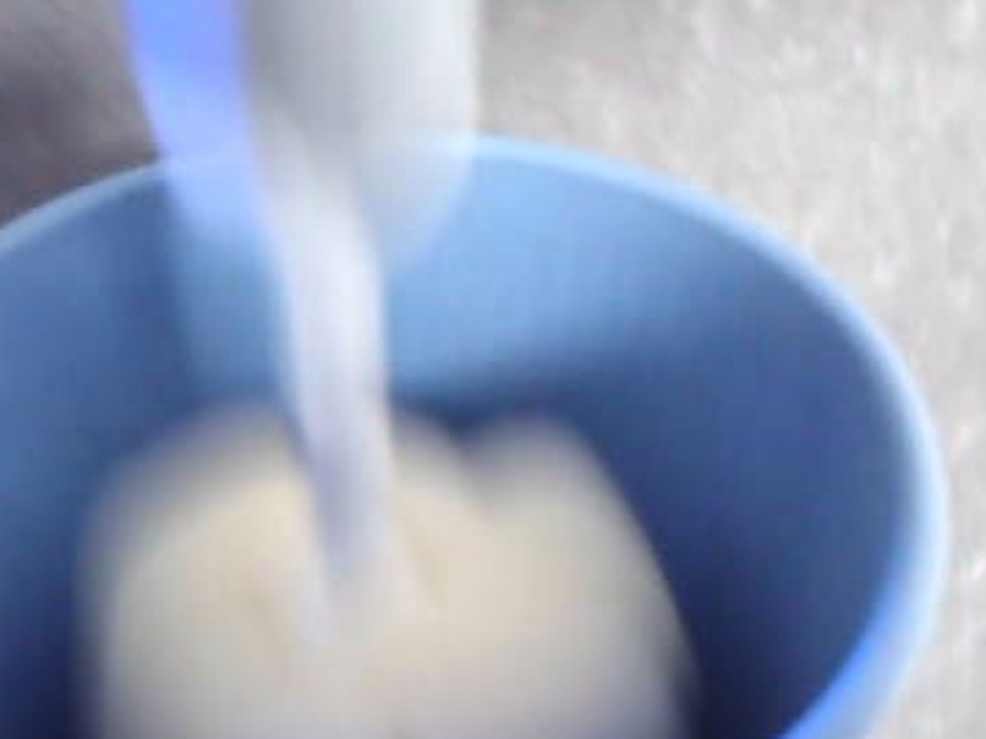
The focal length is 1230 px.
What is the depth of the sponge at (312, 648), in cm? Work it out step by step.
Actual size ≈ 5.7 cm
Endpoints: (83, 636), (692, 670)
Size in pixels = √((692 − 83)² + (670 − 636)²) = 610 px
Depth = focal length × actual size ÷ size in pixels = 1230 × 5.7 ÷ 610 = 11.5 cm
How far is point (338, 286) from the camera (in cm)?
11.5
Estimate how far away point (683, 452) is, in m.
0.110
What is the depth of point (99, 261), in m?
0.105
